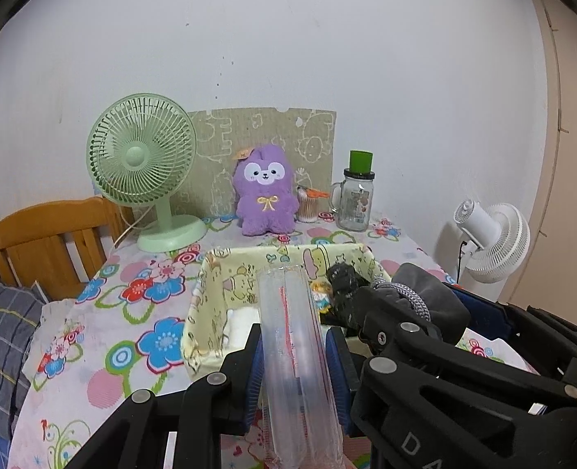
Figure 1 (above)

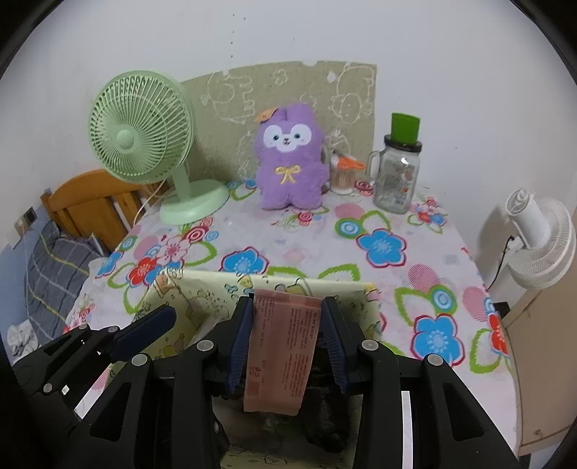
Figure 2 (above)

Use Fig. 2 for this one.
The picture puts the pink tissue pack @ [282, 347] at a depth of 0.118 meters.
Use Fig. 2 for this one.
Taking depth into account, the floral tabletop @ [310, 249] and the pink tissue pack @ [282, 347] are 0.233 meters apart.
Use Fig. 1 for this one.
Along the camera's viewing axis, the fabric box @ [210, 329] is 0.220 meters out.
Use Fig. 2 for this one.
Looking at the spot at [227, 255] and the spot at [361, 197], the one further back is the spot at [361, 197].
